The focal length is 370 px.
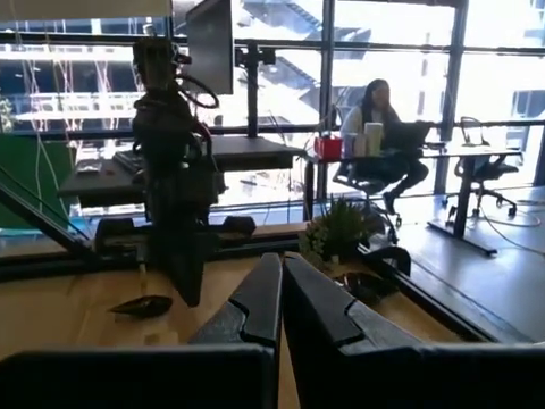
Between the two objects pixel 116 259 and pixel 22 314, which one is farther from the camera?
pixel 116 259

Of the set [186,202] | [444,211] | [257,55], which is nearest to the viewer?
[186,202]

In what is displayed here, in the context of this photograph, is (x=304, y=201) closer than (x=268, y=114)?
Yes

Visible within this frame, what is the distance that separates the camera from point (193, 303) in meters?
0.383

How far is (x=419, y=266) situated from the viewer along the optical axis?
284.8 centimetres

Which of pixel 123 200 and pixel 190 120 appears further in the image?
pixel 123 200

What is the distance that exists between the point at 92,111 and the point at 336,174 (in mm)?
2241

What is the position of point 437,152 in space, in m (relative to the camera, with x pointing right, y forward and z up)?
(1.305, 2.996, 0.411)

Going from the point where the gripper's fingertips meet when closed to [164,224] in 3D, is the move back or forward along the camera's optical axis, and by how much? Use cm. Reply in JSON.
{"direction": "forward", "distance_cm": 28.4}

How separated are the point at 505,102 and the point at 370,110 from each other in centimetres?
243.0

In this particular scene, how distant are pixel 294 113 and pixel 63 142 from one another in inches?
83.04

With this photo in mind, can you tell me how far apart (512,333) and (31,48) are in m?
3.921

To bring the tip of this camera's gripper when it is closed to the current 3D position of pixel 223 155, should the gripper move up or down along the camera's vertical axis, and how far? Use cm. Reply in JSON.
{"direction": "up", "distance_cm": 17.6}

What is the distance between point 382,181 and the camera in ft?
10.337

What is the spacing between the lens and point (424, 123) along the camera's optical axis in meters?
2.895

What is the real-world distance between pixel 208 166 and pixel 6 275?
49.3 centimetres

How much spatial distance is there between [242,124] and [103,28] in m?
1.403

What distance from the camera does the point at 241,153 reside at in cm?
118.6

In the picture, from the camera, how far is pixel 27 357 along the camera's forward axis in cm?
3.3

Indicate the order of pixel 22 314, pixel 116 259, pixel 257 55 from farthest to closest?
1. pixel 257 55
2. pixel 116 259
3. pixel 22 314

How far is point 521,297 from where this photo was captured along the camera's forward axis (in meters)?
2.424

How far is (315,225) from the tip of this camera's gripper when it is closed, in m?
0.612

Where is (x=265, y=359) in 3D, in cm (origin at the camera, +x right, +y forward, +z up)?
(-0.1, 3.4, -1.5)

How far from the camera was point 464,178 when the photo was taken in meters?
3.411

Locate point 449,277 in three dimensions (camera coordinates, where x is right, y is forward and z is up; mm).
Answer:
(1252, 2688, -522)

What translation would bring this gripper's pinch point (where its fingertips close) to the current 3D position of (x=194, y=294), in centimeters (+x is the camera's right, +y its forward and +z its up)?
(-8.6, 27.7, -7.8)

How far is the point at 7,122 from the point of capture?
2.958 metres
